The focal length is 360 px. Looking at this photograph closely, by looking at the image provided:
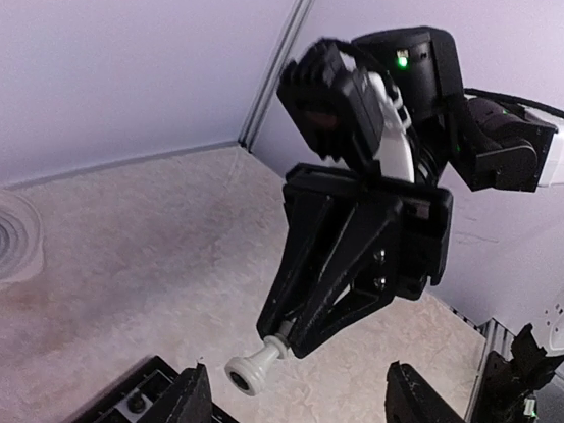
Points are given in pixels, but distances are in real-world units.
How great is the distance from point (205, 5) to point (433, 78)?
0.514m

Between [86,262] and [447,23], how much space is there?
28.75 inches

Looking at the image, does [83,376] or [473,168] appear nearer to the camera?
[473,168]

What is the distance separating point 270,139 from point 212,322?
1.895ft

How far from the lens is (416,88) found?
20.9cm

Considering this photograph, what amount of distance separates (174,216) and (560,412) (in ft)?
2.682

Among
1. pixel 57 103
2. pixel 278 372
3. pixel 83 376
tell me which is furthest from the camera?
pixel 57 103

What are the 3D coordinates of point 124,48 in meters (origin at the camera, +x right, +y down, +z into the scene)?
(-0.256, -0.262, 0.506)

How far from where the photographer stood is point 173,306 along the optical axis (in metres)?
0.428

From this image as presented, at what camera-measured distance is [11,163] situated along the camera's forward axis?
460 mm

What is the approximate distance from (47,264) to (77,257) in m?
0.043

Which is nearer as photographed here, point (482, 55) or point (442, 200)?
point (442, 200)

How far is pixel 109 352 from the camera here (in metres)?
0.341

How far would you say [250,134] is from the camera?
920 mm

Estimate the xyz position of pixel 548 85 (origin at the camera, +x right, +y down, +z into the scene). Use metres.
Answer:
(0.477, -0.226, 0.495)

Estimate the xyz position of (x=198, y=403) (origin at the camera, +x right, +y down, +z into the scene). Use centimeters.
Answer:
(-2.3, 5.2, 8.7)

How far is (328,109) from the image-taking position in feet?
0.459

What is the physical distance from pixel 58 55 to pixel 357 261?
511 millimetres

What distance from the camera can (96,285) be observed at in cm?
40.0

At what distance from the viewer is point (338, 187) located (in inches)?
7.52

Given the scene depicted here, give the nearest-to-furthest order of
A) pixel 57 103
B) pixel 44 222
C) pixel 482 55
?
pixel 44 222 → pixel 57 103 → pixel 482 55

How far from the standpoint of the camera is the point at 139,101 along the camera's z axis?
23.71 inches

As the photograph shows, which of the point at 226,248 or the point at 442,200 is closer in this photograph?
the point at 442,200
